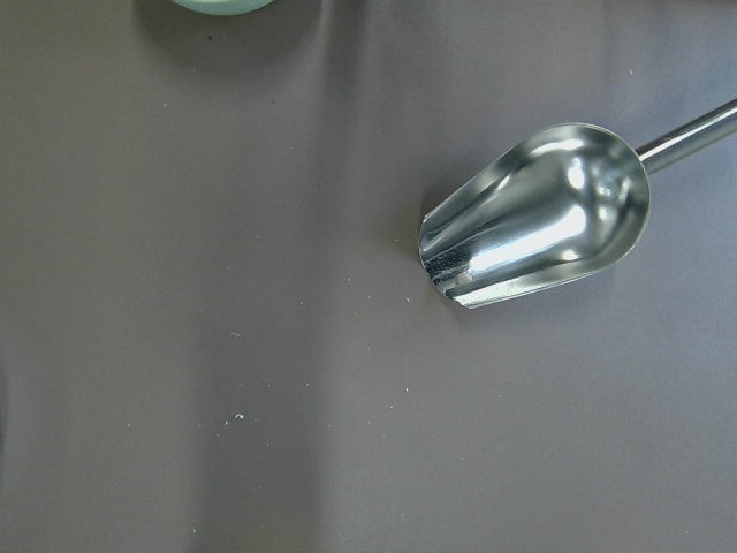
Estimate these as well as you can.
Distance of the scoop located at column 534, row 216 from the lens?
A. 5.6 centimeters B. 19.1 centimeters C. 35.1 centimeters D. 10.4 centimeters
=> C. 35.1 centimeters
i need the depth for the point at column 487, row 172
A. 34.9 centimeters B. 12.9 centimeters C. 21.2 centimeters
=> A. 34.9 centimeters
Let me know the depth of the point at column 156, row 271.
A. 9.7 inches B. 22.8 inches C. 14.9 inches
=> C. 14.9 inches
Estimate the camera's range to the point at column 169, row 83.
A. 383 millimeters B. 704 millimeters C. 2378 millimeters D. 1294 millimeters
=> A. 383 millimeters
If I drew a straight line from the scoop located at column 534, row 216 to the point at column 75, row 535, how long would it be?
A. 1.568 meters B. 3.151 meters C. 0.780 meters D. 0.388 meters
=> D. 0.388 meters
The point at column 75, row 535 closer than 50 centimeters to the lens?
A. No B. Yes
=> B. Yes
